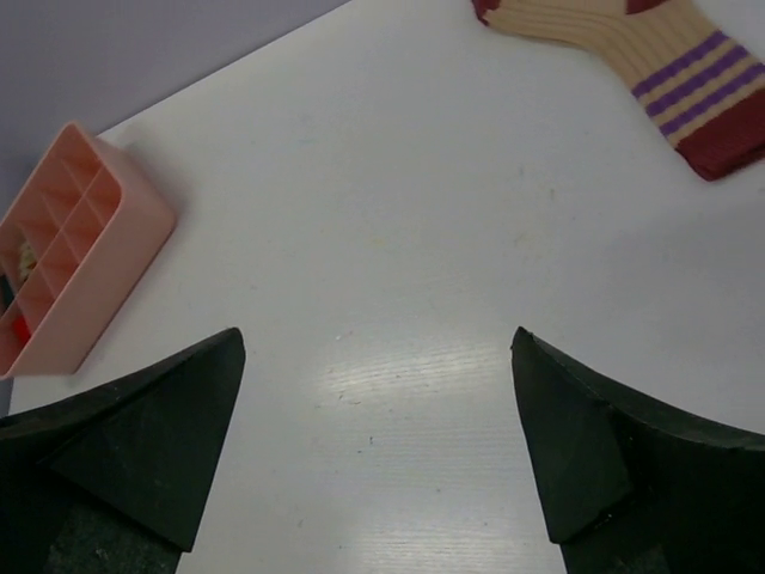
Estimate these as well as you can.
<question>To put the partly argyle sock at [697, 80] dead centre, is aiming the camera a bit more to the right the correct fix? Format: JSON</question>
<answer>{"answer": "yes"}</answer>
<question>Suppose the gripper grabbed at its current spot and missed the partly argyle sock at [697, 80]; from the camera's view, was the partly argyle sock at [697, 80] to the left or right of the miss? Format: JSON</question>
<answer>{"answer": "right"}</answer>
